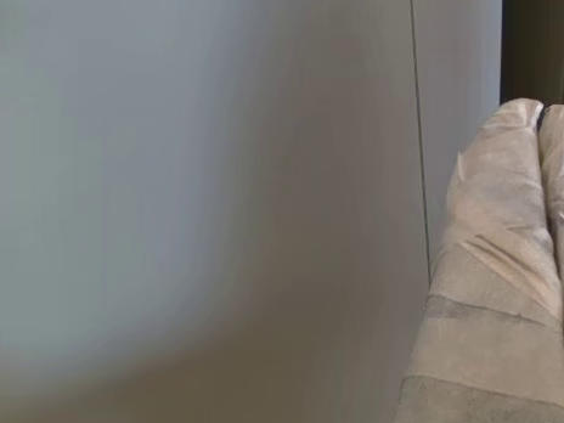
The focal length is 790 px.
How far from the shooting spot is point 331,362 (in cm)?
55.1

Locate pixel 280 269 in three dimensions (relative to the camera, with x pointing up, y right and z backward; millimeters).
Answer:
(-33, 1, -461)

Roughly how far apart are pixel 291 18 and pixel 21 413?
0.746 feet

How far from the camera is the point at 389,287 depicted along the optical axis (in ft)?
1.77

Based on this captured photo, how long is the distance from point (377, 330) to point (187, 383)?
0.490ft

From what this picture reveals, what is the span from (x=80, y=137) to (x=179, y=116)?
4.2cm

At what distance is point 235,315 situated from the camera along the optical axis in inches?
18.22

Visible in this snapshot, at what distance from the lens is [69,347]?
1.334ft

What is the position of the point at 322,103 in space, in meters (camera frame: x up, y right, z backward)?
(0.055, 0.022, -0.405)

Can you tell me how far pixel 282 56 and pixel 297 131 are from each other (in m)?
0.05

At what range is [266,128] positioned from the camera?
0.39 meters

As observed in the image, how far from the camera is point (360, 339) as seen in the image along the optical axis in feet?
1.83

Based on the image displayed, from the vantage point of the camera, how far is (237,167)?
398 millimetres

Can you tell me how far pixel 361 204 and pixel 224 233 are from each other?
91mm

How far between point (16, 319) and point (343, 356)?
243mm

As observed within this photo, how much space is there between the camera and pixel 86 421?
0.44 metres

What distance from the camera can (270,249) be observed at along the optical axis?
44.7cm

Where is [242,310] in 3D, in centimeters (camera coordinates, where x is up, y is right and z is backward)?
(-5.6, -1.9, -46.4)
